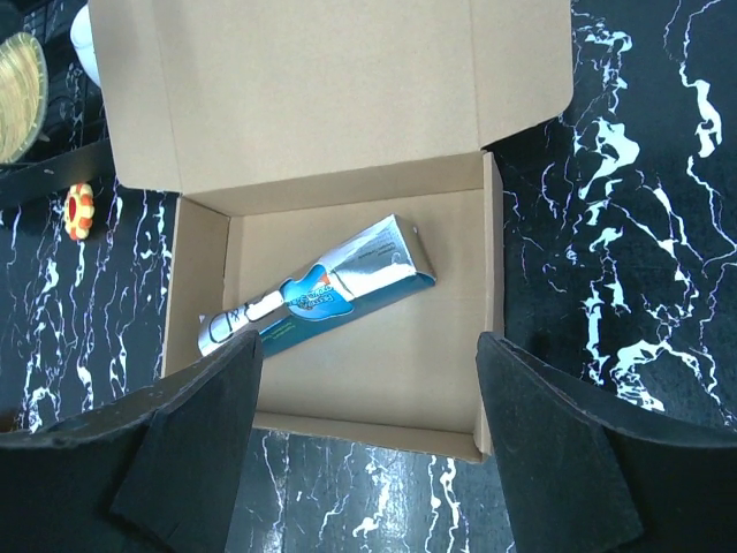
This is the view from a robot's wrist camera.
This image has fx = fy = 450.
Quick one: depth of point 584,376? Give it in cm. It's 29.1 centimetres away.
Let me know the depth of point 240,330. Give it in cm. 33.7 centimetres or so.
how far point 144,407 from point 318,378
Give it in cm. Approximately 28.8 centimetres.
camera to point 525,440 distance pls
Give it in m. That's 0.102 metres.
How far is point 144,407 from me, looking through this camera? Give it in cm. Somewhere near 8.4 centimetres.
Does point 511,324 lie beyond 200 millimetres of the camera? Yes
